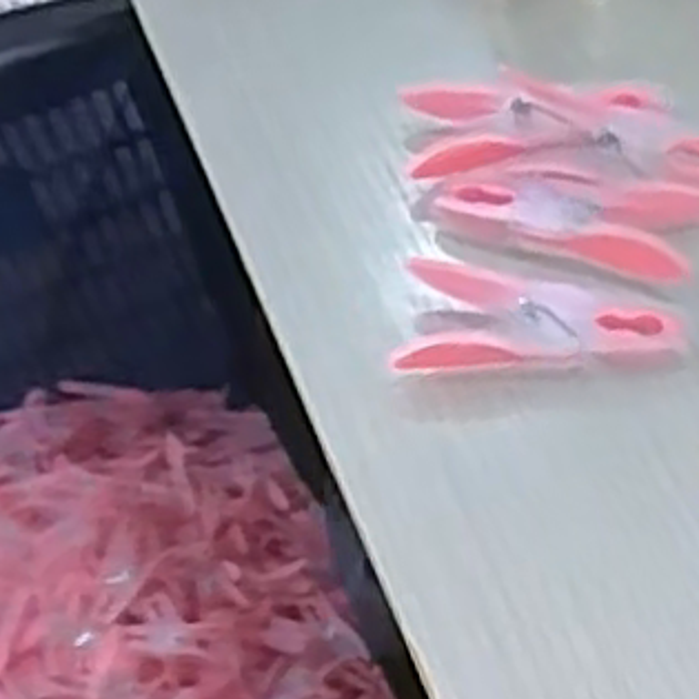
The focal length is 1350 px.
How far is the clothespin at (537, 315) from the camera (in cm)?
37.4
